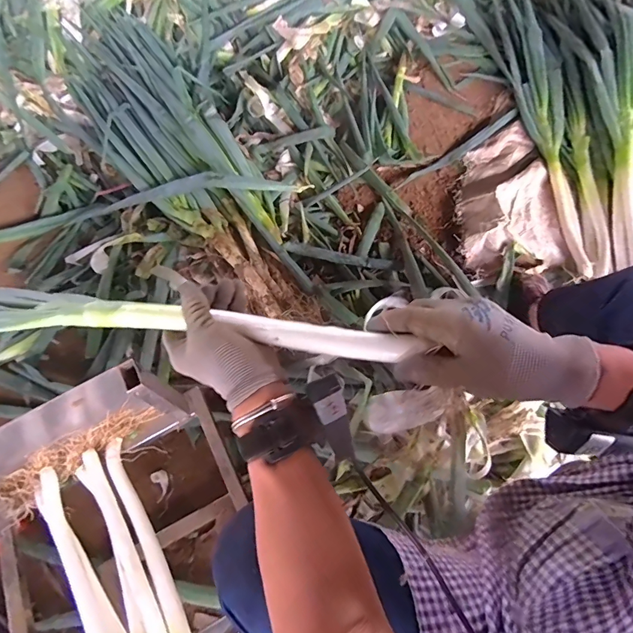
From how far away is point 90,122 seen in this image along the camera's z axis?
3.704ft

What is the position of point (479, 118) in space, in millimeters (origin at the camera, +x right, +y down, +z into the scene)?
(483, -587, 1171)

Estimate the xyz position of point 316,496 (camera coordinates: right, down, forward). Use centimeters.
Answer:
(0.0, 13.5, 29.6)

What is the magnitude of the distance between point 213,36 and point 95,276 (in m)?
0.82

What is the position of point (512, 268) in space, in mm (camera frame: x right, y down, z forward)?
(436, -107, 878)

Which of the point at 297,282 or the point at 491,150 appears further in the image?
the point at 491,150

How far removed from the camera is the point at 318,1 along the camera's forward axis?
3.750ft

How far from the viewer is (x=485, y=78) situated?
3.935 feet

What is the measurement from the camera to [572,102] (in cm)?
107.0

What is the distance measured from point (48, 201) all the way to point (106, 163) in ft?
0.62

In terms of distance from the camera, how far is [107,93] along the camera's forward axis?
111.9 cm

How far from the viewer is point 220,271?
0.89m

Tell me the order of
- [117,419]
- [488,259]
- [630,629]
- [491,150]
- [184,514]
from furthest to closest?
[491,150], [488,259], [184,514], [117,419], [630,629]

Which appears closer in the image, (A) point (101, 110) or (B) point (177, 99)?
(B) point (177, 99)

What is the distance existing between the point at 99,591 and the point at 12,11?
4.958 feet

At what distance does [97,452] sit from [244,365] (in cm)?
42.1

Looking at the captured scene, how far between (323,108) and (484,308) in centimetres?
106.0

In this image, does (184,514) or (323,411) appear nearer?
(323,411)

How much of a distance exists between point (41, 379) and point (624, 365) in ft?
3.39

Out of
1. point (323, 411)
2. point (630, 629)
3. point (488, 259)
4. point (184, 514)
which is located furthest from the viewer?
point (488, 259)

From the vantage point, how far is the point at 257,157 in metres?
1.04

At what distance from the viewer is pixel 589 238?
3.102 ft

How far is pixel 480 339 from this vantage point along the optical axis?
0.916 feet
